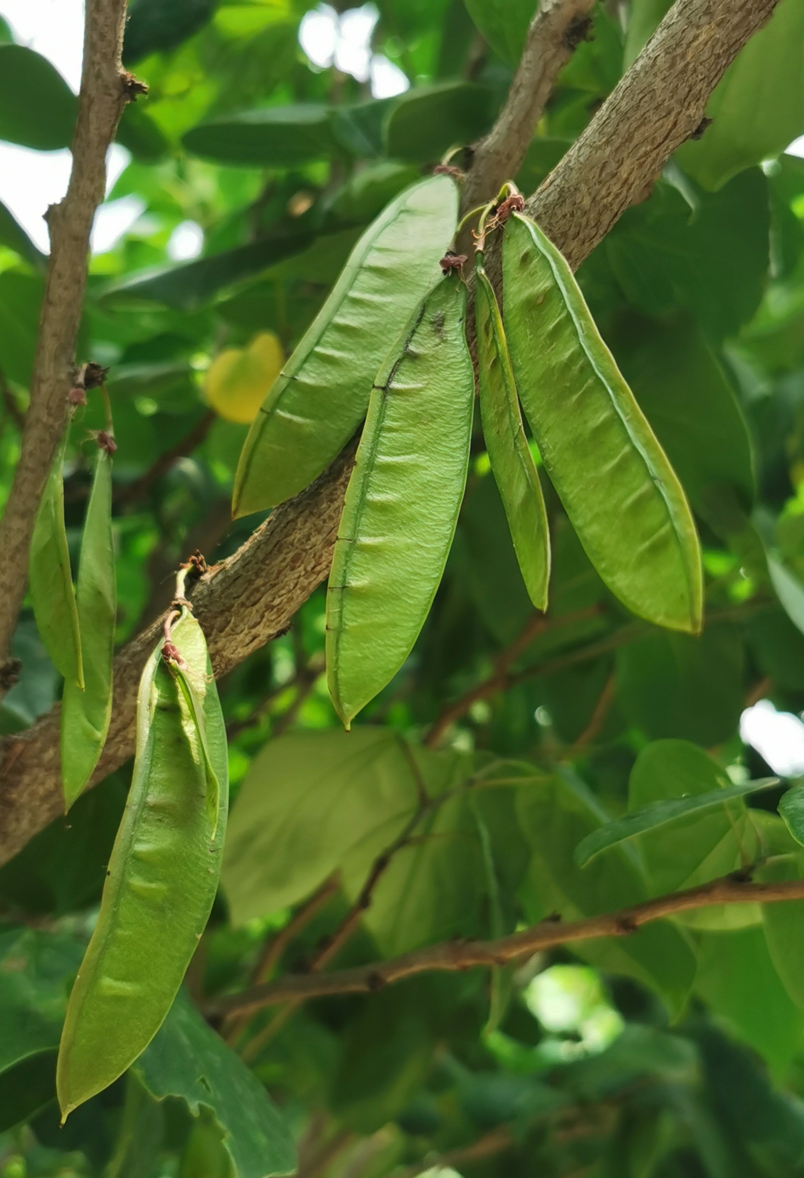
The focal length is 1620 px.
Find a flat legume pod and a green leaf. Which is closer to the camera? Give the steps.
Flat legume pod: at (148, 880), depth ≈ 26.8 cm
Green leaf: at (319, 813), depth ≈ 41.9 cm
Comparison: 26.8 < 41.9
Closer: flat legume pod
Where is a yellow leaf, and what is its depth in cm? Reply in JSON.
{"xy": [244, 377], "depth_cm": 43.9}
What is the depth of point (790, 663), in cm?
45.6
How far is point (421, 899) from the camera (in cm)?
42.2
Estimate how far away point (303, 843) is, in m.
0.41
